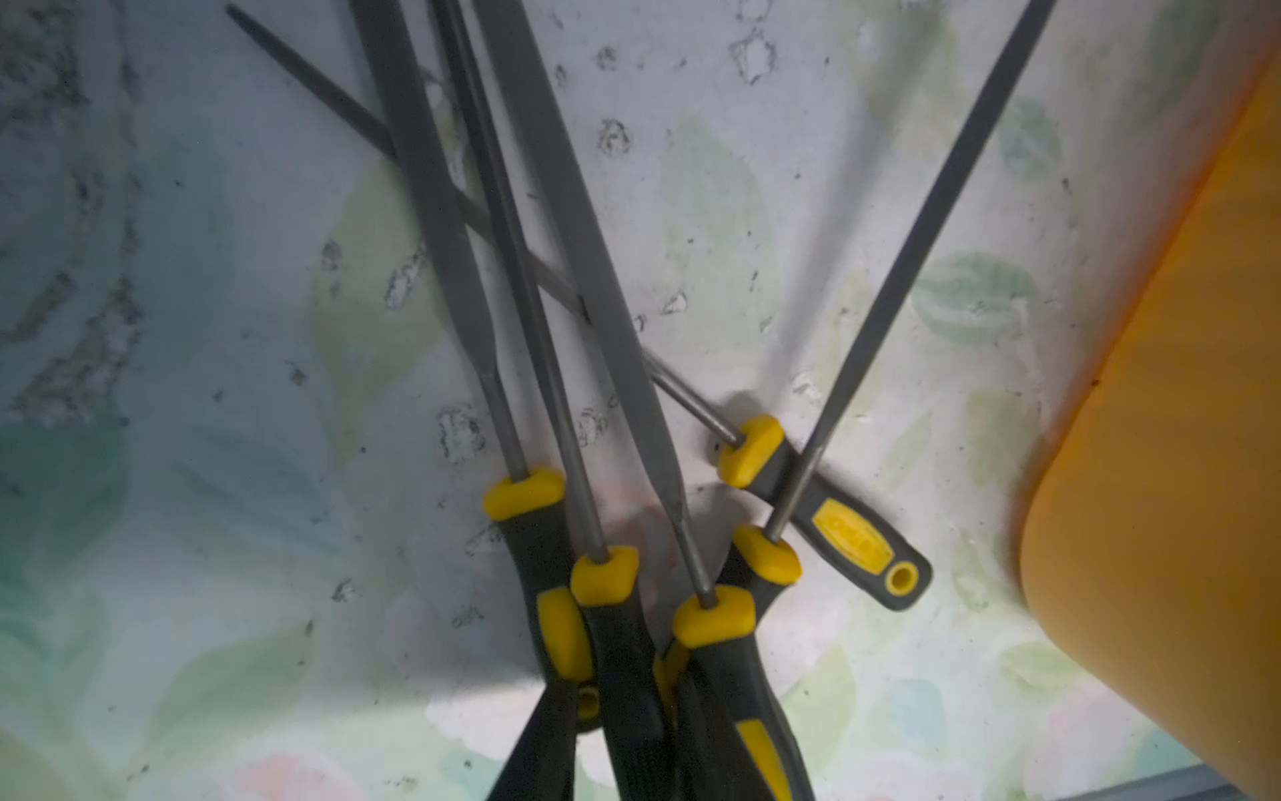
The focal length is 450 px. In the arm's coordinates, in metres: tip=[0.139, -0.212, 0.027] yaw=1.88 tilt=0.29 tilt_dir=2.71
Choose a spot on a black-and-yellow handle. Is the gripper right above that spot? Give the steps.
Black-and-yellow handle: at (638, 735)
Going straight down, the gripper lands at: (629, 674)
Offset right in the picture: about 0.000 m
Offset up in the picture: about -0.003 m
Picture right, in the arm's axes = (cos(yaw), sin(yaw)) = (cos(1.88), sin(1.88)) = (-0.304, 0.953)
Picture up, in the arm's axes = (-sin(yaw), cos(yaw)) = (-0.953, -0.304)
Move = offset right * picture right + offset up * picture up = 0.000 * (-0.304, 0.953) + (-0.003) * (-0.953, -0.304) = (0.003, 0.001) m
Goal = tip + move = (0.139, -0.212) + (0.003, 0.001) = (0.142, -0.211) m
Length of the move = sqrt(0.003^2 + 0.001^2) = 0.003 m
Lined up (within 0.02 m)? 0.003 < 0.02, so yes
